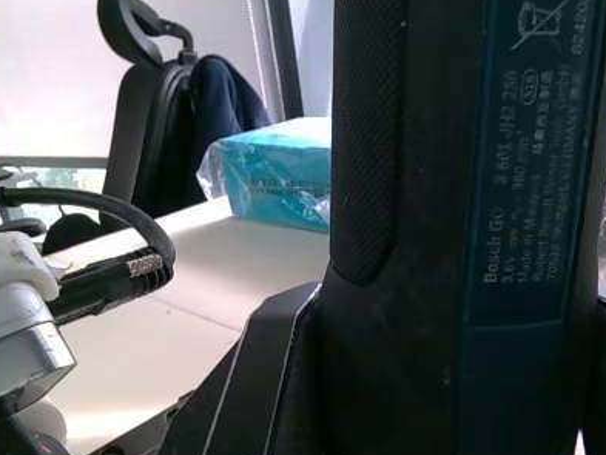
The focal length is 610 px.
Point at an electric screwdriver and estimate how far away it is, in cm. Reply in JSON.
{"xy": [471, 144], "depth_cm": 6.2}
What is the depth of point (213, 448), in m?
0.060
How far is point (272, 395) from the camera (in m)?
0.064
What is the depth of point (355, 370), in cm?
7.6
